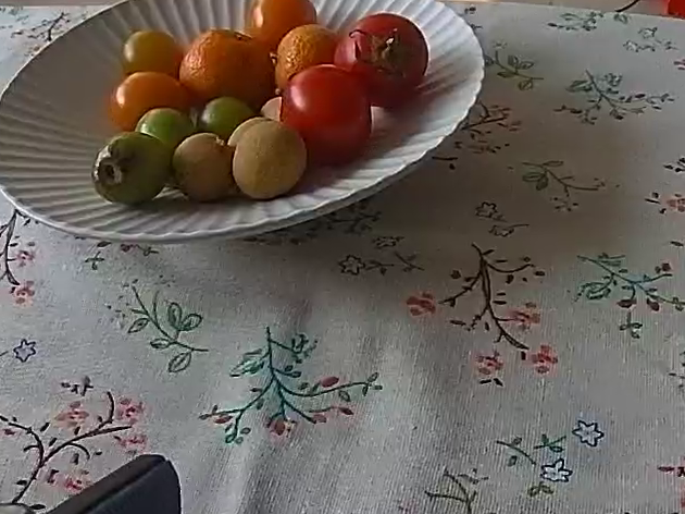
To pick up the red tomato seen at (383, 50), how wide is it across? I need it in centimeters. 3.4
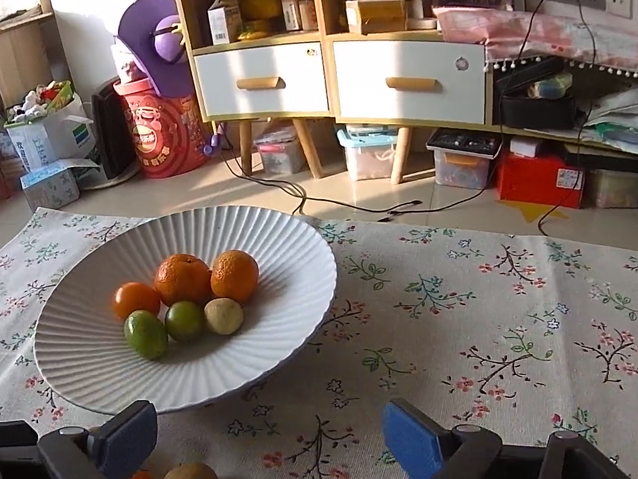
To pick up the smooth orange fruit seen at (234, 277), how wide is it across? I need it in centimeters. 3.1
